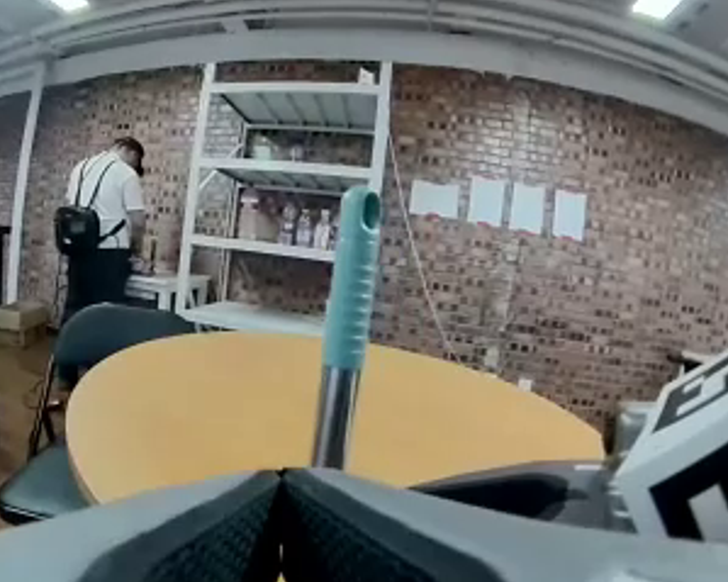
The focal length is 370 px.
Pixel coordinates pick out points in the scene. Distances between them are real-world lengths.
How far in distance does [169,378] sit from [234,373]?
142 mm

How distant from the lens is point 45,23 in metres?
1.940

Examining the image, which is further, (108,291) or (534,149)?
(534,149)

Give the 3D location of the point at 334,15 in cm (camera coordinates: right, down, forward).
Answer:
(-11.4, -179.3, 208.4)

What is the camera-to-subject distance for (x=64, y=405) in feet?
5.234

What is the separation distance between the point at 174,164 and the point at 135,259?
0.957 meters

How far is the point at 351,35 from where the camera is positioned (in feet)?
7.655

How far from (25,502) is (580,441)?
3.728 feet

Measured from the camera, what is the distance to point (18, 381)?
162.5 centimetres

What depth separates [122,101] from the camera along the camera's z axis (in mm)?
2409

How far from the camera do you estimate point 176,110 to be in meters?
2.409

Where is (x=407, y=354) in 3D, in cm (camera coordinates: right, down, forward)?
(13.9, 19.6, 115.2)

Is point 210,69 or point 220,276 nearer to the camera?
point 210,69

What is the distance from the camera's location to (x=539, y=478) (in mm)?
172

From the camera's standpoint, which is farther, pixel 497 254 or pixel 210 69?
pixel 497 254

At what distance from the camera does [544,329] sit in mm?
2432

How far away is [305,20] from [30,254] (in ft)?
10.228

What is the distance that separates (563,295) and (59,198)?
4.044 meters

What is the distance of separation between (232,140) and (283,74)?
1.996ft

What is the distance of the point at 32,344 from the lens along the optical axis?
7.220ft

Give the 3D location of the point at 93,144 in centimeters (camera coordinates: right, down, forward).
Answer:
(-221.2, -127.9, 243.0)
